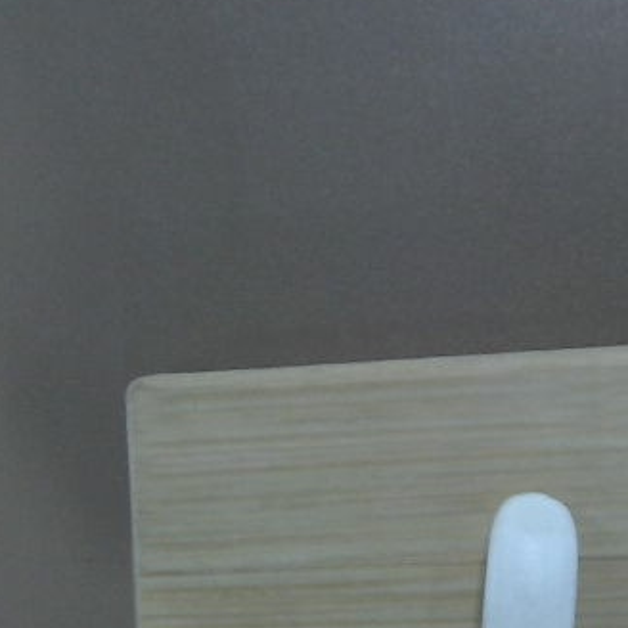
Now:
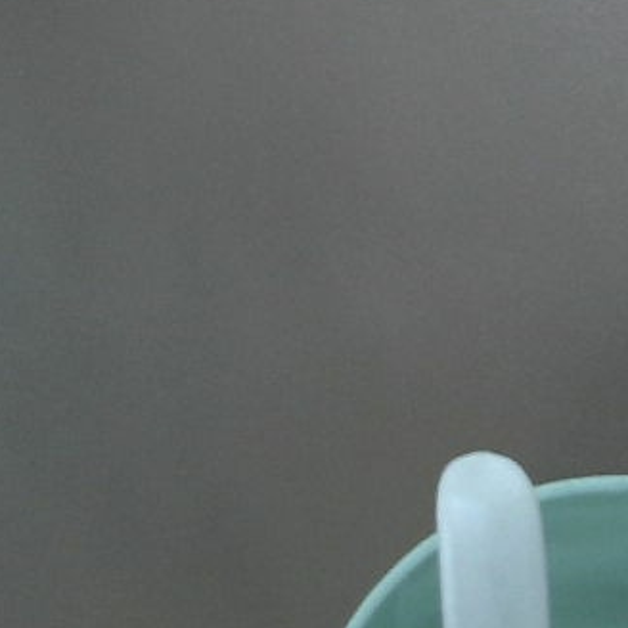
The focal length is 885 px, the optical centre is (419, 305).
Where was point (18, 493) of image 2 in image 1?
out of view
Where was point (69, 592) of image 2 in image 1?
out of view
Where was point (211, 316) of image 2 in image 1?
out of view
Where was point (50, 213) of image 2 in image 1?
out of view
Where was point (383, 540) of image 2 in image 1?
out of view
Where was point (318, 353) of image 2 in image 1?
out of view
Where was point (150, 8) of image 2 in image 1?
out of view
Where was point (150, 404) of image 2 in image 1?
out of view
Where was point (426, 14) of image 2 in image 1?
out of view
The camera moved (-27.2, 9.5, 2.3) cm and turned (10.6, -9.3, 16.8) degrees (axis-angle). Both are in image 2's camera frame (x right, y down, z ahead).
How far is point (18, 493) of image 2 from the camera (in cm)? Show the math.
Match in image 1: out of view, so can't triangulate
Estimated depth ≈ 27.1 cm
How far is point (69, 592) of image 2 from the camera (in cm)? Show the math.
Match in image 1: out of view, so can't triangulate
Estimated depth ≈ 26.1 cm
